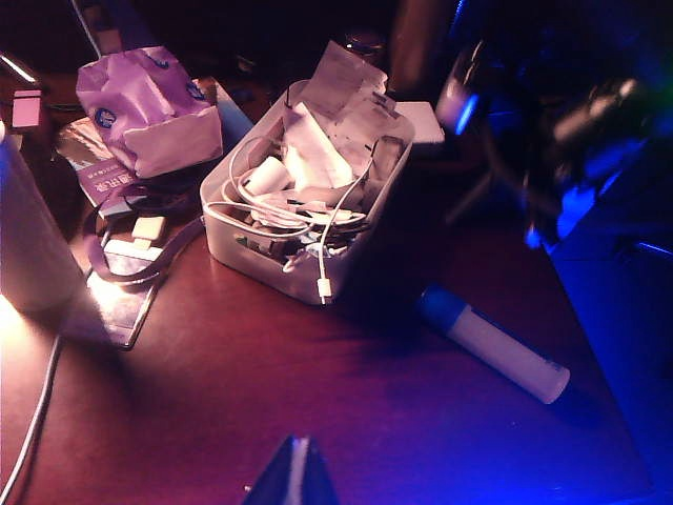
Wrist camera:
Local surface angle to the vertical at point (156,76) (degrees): 58
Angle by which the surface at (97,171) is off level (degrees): 7
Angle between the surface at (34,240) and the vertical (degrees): 2
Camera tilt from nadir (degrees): 35
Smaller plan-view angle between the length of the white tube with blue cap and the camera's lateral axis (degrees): 35
